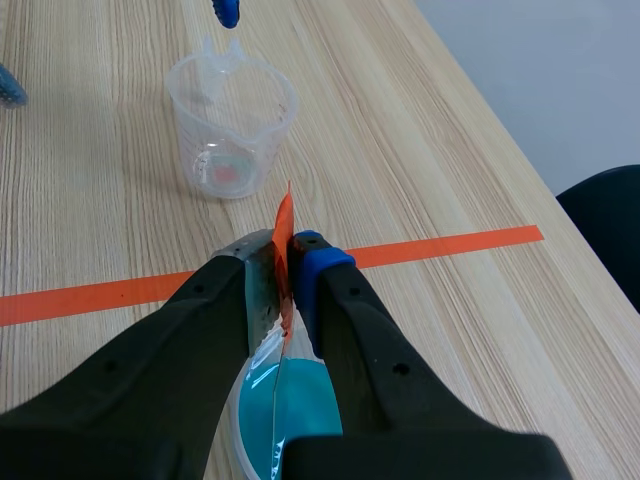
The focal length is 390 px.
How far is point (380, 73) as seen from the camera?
1.694 ft

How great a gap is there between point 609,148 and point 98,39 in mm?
1014

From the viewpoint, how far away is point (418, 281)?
0.353 meters

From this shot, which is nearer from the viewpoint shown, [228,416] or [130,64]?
[228,416]

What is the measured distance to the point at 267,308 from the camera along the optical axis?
0.392ft

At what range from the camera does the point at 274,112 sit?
0.415 meters

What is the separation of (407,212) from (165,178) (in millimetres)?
228

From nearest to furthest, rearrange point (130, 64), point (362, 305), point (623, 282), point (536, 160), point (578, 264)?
point (362, 305), point (130, 64), point (578, 264), point (623, 282), point (536, 160)

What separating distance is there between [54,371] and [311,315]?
0.212 m

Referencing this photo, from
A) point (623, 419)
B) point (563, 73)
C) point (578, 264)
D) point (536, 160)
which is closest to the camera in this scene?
point (623, 419)

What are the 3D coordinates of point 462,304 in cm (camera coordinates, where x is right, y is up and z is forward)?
(12.3, -6.0, 35.3)

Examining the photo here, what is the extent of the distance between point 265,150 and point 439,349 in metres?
0.211

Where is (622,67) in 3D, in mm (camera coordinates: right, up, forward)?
(586, 337, 763)

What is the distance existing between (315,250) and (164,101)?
33.9 centimetres

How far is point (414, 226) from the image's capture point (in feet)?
1.268

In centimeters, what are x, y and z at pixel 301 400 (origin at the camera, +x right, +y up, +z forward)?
(-1.6, -10.8, 25.8)

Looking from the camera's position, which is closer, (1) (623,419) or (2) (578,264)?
(1) (623,419)

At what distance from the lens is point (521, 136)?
938 millimetres

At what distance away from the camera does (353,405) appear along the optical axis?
7.7 centimetres

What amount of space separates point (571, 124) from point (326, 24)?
25.56 inches

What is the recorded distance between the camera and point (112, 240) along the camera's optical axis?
0.945 feet

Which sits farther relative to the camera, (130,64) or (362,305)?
(130,64)

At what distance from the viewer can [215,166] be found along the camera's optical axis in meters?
0.297
